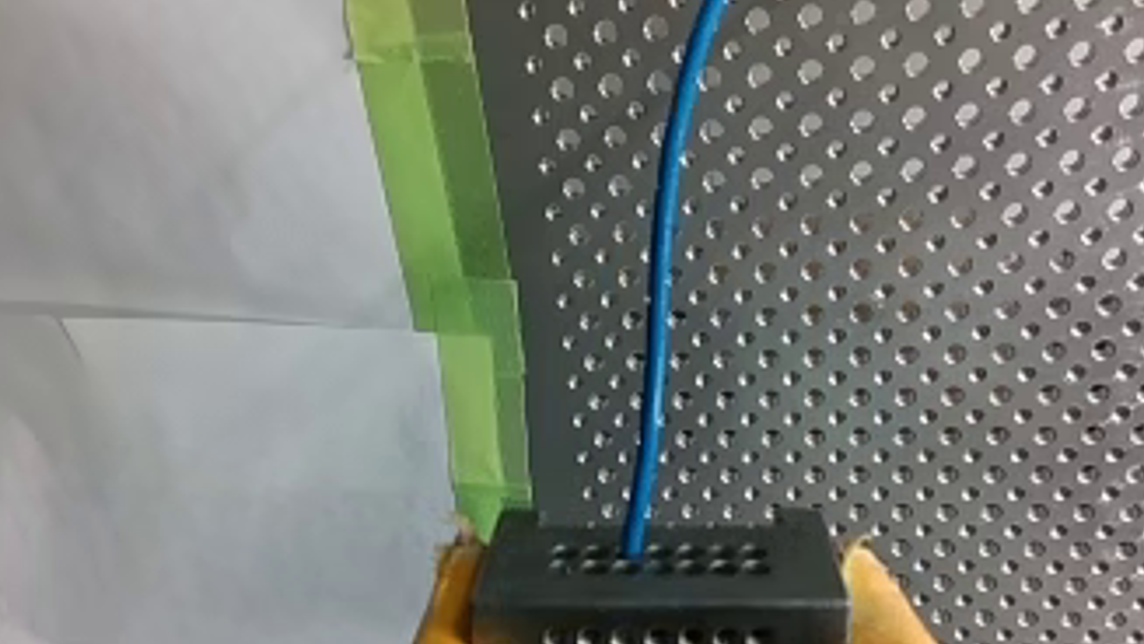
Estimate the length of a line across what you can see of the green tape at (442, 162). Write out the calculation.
Real size ~ 4.9 cm
Edges: (403, 267), (507, 248)
Size in the image = sqrt((507 - 403)**2 + (267 - 248)**2) = 106 px
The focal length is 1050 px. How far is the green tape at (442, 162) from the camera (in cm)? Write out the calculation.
Distance = focal length * real size / size in the image = 1050 * 4.9 / 106 = 48.5 cm
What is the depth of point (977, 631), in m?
0.523
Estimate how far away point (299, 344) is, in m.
0.505
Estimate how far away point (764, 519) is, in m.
0.513
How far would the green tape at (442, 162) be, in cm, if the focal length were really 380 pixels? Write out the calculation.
Distance = focal length * real size / size in the image = 380 * 4.9 / 106 = 17.6 cm
